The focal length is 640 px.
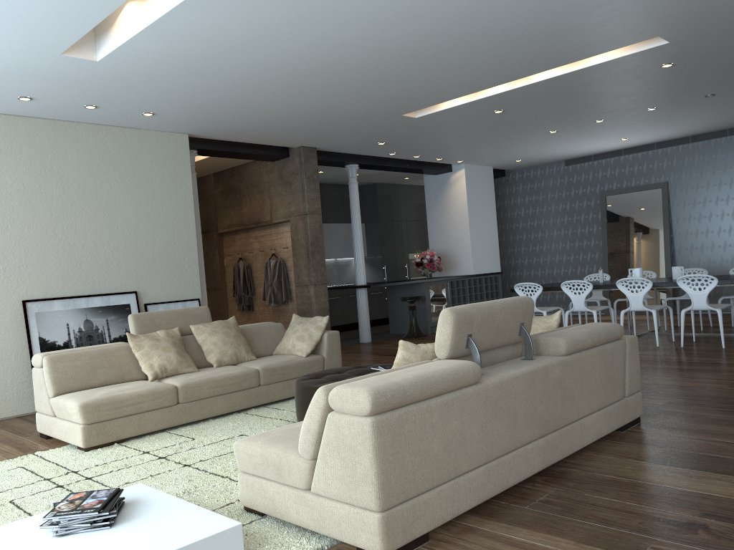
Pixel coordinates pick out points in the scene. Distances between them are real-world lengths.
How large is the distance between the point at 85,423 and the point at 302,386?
157 cm

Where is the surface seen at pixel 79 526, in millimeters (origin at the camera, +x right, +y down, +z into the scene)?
(-1166, 1020, 2581)

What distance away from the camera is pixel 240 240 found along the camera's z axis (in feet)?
34.1

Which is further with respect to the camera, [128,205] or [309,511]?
[128,205]

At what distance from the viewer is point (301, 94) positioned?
6.43 meters

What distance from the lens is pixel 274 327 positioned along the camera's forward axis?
6556 mm

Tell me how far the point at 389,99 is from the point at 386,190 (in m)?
6.64

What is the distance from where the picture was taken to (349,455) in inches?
100

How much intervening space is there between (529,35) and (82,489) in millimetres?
4677

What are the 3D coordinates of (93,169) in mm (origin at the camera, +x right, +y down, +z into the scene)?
(-2968, -1148, 6899)

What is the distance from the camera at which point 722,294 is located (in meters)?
10.5

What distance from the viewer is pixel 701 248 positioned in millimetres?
10662

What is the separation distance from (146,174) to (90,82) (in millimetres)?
1839

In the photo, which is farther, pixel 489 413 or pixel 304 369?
pixel 304 369

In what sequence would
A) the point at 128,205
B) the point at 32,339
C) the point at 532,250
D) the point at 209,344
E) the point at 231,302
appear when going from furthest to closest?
the point at 532,250 > the point at 231,302 > the point at 128,205 > the point at 32,339 > the point at 209,344

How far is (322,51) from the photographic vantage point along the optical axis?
207 inches

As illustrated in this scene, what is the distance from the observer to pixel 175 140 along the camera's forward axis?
25.0ft

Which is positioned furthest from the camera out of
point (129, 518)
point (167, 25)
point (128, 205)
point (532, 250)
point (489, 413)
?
point (532, 250)

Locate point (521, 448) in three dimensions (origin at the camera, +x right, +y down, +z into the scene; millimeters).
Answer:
(775, 872, 3189)

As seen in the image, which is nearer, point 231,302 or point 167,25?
point 167,25

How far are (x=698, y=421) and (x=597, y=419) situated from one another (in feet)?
2.99

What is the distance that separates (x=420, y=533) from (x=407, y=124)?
6310 millimetres

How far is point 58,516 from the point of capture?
258 centimetres
